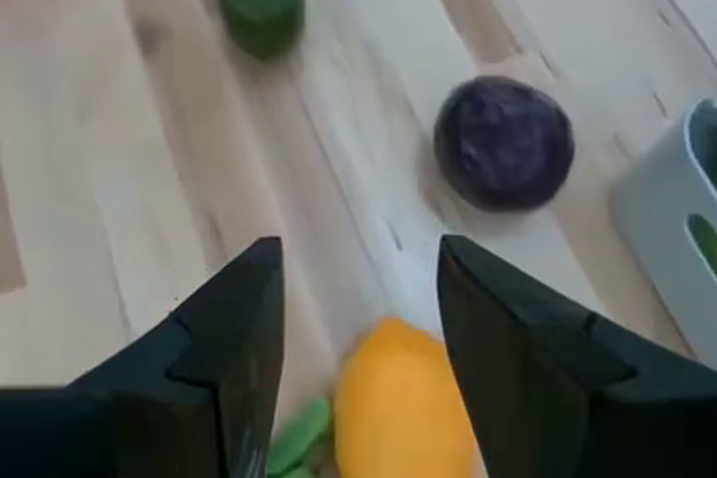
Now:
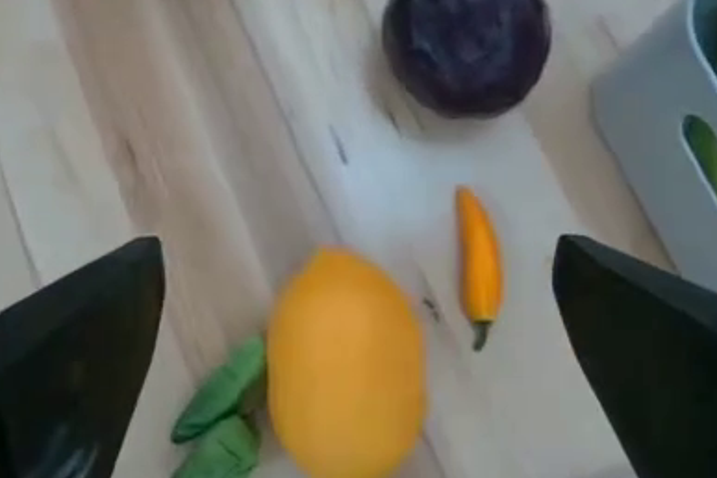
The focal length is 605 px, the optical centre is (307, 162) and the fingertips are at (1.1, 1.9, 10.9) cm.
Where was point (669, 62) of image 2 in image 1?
[673, 172]
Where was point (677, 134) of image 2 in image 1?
[683, 229]
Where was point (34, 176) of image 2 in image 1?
[133, 249]
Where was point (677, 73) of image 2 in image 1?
[680, 181]
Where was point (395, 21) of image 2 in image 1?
[445, 131]
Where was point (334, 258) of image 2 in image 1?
[395, 327]
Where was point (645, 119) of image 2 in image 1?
[656, 217]
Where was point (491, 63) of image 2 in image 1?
[526, 167]
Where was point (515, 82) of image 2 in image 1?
[546, 183]
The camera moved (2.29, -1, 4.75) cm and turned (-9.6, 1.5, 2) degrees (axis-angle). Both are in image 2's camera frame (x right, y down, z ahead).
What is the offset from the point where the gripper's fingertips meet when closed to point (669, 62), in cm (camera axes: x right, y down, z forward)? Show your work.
Same point in image 1: (673, 172)
Lens distortion: small, but the parallax is too slight for a reliable depth
Estimated depth ≈ 20.3 cm
Right of the camera ≈ 12.3 cm
Down from the camera ≈ -3.4 cm
Offset = (right, down, depth) − fingertips = (12.3, -3.4, 20.3) − (1.1, 1.9, 10.9) = (11.2, -5.3, 9.4) cm
Between the fingers? no
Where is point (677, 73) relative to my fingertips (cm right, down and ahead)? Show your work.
Same point in image 1: (680, 181)
Lens distortion: small, but the parallax is too slight for a reliable depth
Estimated depth ≈ 20.1 cm
Right of the camera = (x − centre x) × depth / focal length = (677 − 307) × 20.1 / 605 = 12.3 cm
Down from the camera = (y − centre y) × depth / focal length = (73 − 162) × 20.1 / 605 = -3.0 cm
Offset = (right, down, depth) − fingertips = (12.3, -3.0, 20.1) − (1.1, 1.9, 10.9) = (11.2, -4.9, 9.2) cm
Between the fingers? no
